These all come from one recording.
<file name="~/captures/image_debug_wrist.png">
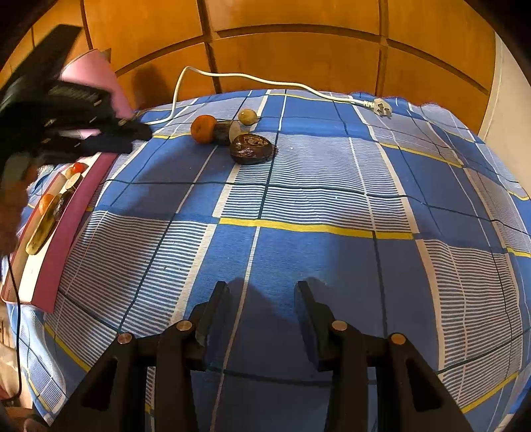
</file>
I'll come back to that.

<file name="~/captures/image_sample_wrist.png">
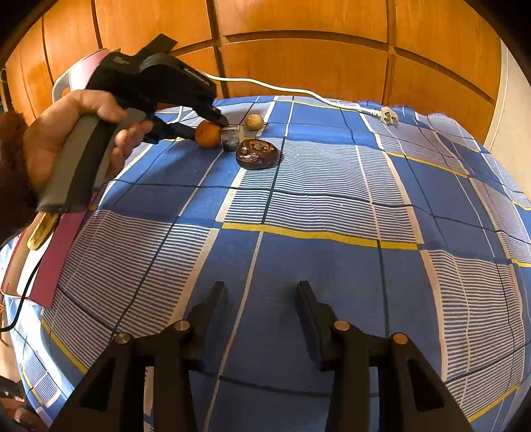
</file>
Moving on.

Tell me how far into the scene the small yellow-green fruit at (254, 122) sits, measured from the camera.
26.1cm

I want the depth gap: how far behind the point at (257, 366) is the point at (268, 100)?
25.2cm

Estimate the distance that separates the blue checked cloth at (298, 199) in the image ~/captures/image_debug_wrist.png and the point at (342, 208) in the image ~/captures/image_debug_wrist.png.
3.8cm

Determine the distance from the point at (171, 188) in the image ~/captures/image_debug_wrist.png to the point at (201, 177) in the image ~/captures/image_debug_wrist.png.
3.4cm

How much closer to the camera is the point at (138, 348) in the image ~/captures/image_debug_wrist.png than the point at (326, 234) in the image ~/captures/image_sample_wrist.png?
8.7cm

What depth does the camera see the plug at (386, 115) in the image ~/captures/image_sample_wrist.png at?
27.2cm

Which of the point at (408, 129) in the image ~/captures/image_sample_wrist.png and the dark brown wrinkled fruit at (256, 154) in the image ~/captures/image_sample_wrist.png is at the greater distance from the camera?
the point at (408, 129) in the image ~/captures/image_sample_wrist.png

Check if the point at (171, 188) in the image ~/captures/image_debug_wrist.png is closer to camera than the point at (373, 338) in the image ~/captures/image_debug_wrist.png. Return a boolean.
false

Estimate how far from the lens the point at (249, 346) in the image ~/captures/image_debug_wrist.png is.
10.4cm

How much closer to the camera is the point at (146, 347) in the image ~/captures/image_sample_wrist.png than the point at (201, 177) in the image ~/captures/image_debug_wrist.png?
14.0cm

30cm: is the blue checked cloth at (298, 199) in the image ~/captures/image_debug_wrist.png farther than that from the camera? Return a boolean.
false

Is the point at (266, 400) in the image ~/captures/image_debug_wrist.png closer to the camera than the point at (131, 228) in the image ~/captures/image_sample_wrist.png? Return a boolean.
true

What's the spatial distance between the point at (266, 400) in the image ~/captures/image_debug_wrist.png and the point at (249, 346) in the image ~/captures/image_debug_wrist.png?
3.5cm

